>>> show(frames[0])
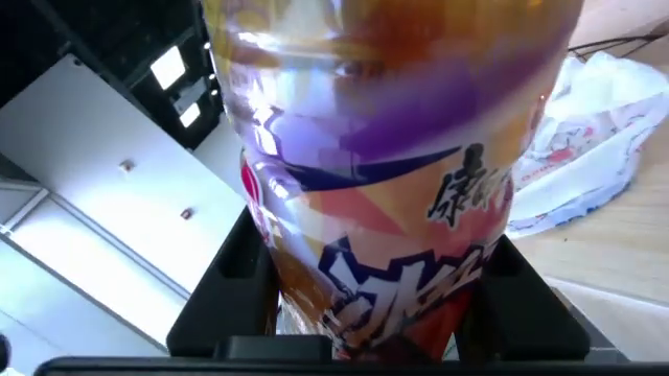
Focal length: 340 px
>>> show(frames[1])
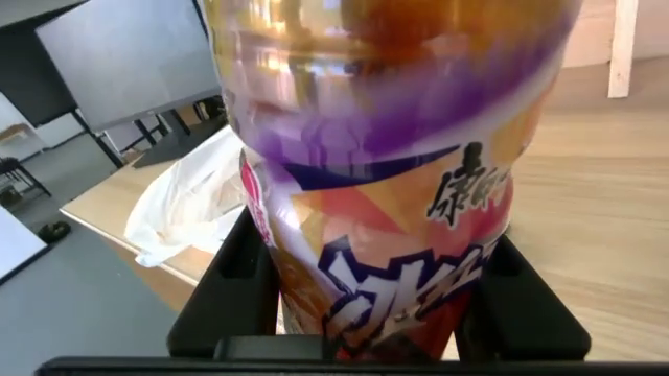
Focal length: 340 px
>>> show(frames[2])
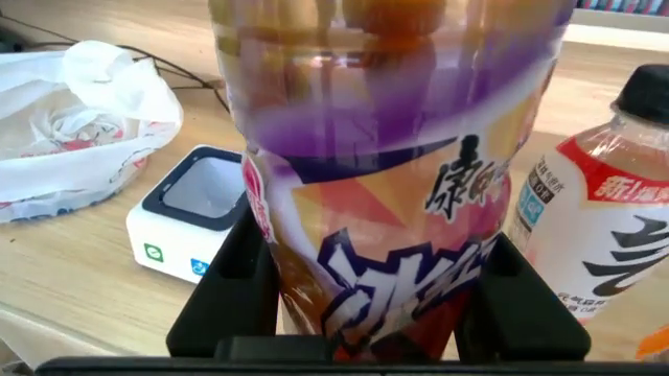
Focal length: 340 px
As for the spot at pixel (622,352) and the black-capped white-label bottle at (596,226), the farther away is the spot at pixel (622,352).
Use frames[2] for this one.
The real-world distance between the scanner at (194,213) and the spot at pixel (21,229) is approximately 205 mm.
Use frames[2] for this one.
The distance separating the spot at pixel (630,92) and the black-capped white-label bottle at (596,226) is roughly 62 mm.
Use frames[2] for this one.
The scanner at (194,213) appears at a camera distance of 271 mm.
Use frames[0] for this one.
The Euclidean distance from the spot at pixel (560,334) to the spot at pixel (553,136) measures 591 mm.
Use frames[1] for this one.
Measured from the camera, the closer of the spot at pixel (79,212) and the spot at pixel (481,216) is the spot at pixel (481,216).
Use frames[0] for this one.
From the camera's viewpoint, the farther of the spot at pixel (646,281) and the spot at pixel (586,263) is the spot at pixel (586,263).
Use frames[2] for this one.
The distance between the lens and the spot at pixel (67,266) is 304 mm.
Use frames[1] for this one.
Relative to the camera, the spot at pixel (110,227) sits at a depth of 659 mm.
